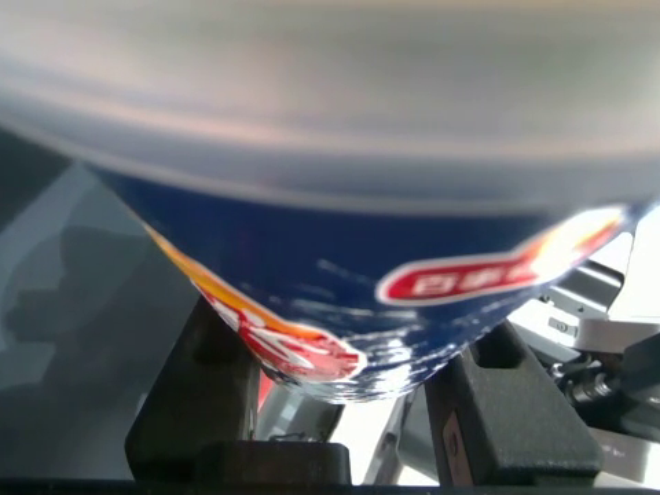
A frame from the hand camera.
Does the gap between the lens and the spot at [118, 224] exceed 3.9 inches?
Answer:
Yes.
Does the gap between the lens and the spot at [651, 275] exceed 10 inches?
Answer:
Yes.
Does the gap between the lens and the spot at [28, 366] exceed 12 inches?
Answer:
No.
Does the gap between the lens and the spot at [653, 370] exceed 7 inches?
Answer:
Yes.
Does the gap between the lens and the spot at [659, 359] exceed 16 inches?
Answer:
No.
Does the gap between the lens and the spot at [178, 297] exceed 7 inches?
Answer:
Yes.
